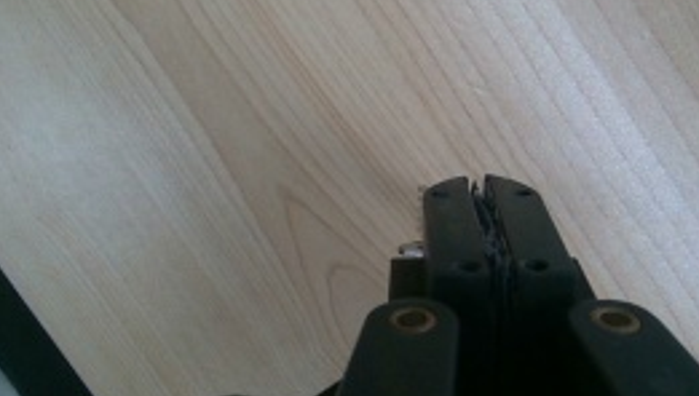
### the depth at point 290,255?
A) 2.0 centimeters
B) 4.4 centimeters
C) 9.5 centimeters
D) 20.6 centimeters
D

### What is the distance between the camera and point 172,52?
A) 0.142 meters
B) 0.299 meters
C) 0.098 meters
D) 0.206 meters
D

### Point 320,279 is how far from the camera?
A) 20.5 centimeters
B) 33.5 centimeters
A

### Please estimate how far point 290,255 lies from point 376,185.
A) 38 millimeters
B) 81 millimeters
A

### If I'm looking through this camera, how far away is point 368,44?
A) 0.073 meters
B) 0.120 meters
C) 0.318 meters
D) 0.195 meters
D

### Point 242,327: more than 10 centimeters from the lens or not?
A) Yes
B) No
A

